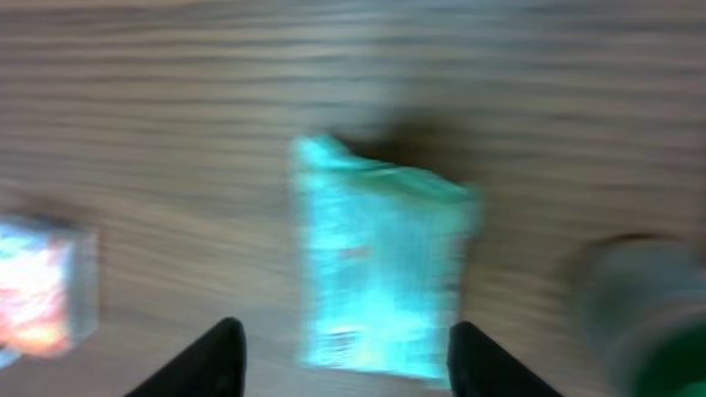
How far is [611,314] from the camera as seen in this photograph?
168 millimetres

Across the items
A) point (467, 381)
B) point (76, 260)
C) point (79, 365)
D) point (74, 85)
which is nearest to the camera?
point (467, 381)

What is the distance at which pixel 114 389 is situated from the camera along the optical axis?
0.836ft

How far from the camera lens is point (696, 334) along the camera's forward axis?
5.15 inches

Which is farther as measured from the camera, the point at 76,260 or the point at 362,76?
the point at 76,260

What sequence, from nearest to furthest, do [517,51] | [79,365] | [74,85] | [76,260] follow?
[517,51]
[74,85]
[76,260]
[79,365]

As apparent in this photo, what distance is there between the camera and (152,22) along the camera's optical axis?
0.18m

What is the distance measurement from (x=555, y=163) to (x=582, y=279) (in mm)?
63

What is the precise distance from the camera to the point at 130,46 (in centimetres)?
18.2

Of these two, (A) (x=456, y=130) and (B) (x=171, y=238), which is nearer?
(A) (x=456, y=130)

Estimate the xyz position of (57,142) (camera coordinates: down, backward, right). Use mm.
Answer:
(-29, -202, -154)

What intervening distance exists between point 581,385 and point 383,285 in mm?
148

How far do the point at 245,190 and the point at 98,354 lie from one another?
0.512 feet

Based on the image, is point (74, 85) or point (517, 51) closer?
point (517, 51)

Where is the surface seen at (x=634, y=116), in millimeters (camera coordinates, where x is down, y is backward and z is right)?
(-36, -169, 122)

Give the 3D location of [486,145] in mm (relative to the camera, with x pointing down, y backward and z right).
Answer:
(-24, -179, 61)

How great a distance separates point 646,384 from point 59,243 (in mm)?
278

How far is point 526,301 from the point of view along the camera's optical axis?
203 millimetres

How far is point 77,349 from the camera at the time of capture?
9.72 inches

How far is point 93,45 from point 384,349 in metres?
0.19

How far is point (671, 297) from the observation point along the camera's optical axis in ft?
0.49

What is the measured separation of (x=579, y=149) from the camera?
176 mm

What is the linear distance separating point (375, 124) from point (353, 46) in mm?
36
